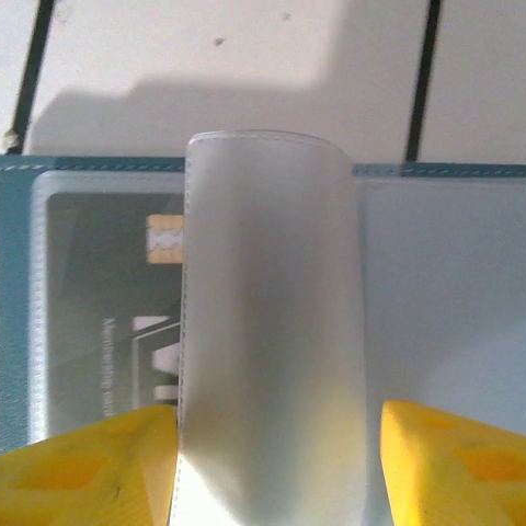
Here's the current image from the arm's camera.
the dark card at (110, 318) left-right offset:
Left 38 millimetres
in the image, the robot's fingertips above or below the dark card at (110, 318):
Below
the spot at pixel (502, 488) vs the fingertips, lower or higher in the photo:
Lower
